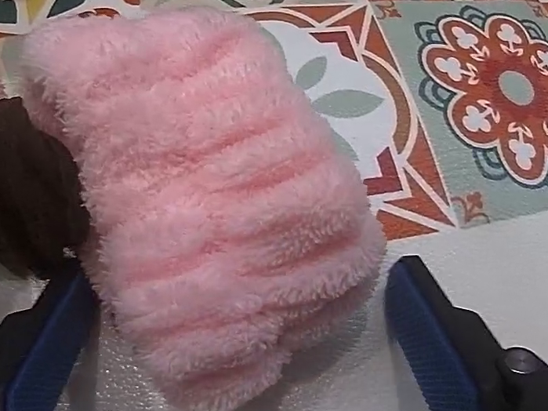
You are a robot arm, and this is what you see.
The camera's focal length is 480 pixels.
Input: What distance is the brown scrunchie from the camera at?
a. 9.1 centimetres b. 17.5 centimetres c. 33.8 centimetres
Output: a
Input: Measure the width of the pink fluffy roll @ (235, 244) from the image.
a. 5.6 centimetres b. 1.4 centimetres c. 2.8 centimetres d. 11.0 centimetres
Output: a
